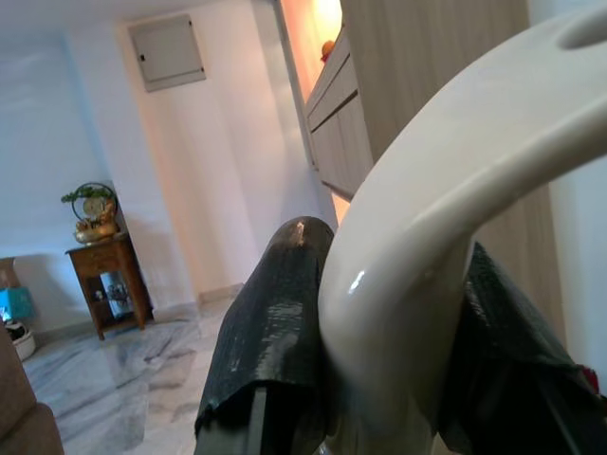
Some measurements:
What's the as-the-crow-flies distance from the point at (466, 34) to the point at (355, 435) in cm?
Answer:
103.4 cm
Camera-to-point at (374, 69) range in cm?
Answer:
93.3 cm
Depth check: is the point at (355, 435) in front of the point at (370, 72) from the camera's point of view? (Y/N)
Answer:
Y
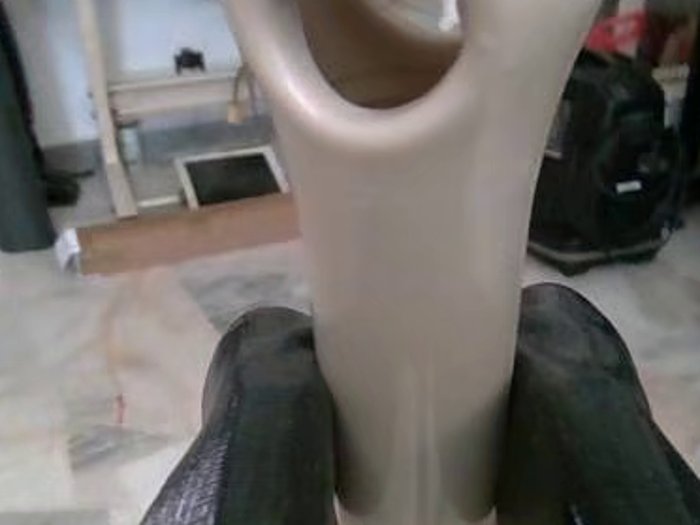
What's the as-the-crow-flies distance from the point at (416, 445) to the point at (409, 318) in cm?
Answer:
1.7 cm
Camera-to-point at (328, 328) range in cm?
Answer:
7.7 cm
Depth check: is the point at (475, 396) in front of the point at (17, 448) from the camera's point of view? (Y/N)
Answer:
Y
